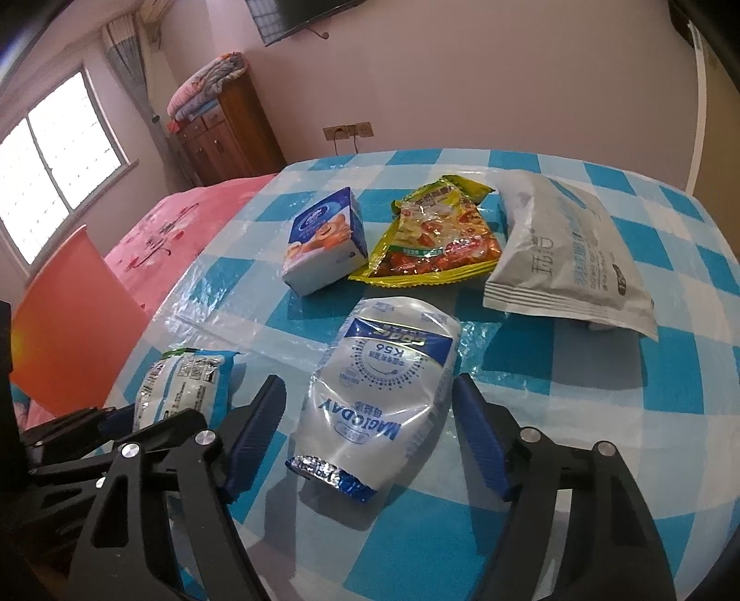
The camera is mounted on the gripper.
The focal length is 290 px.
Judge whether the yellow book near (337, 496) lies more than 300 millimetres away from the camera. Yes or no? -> not in view
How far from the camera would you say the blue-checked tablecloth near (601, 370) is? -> 105 millimetres
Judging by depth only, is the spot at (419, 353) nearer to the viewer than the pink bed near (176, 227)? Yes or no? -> yes
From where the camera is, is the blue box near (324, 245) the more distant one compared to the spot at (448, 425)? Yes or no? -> yes
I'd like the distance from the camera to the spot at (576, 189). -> 156 millimetres
